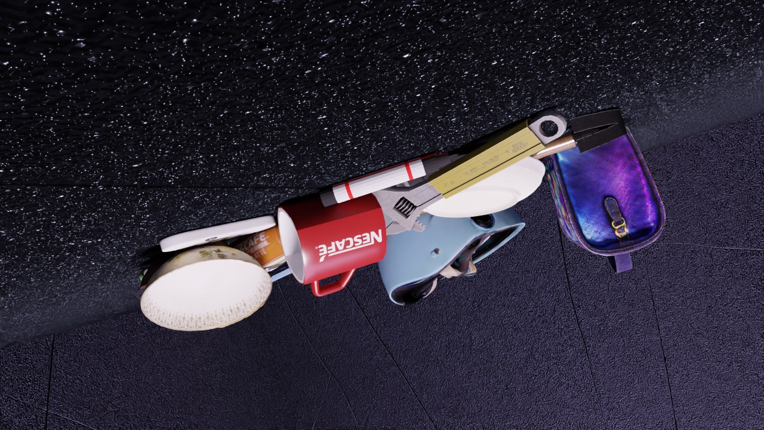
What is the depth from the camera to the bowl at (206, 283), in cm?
65.3
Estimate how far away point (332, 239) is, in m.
0.571
